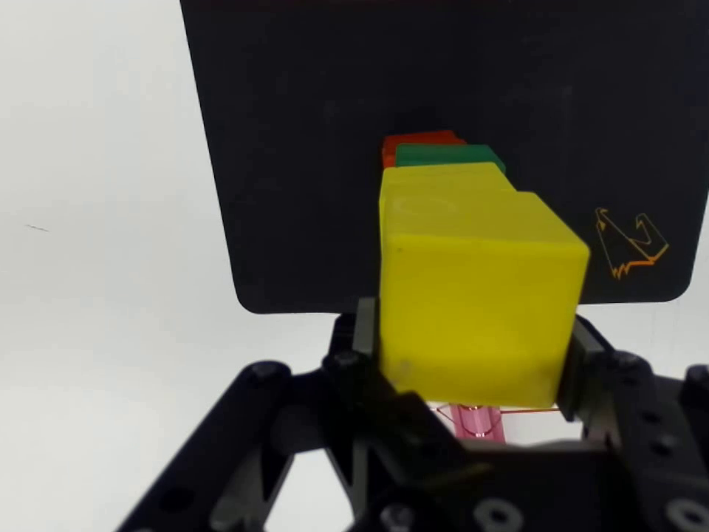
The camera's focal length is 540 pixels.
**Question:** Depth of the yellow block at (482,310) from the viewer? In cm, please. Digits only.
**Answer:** 14.1

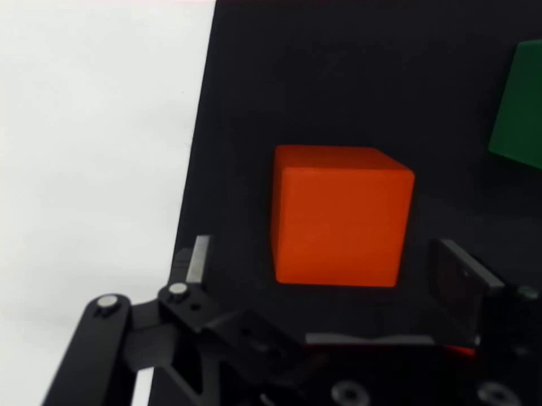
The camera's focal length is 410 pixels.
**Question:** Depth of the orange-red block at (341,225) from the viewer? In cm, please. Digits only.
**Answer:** 16.3

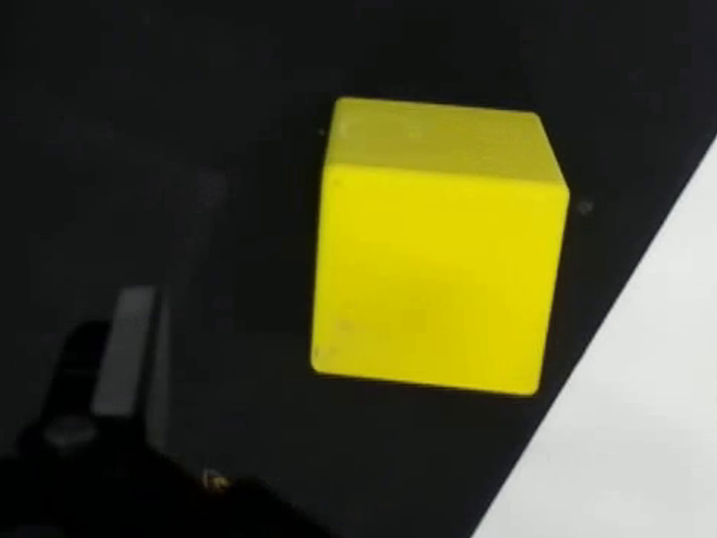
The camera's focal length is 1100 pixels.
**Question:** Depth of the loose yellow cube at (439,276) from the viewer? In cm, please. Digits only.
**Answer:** 23.0

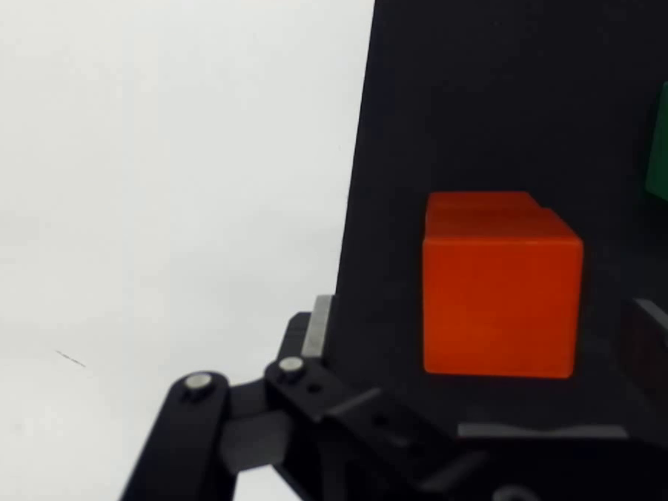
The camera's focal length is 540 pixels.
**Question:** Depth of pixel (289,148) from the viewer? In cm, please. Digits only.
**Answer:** 28.9

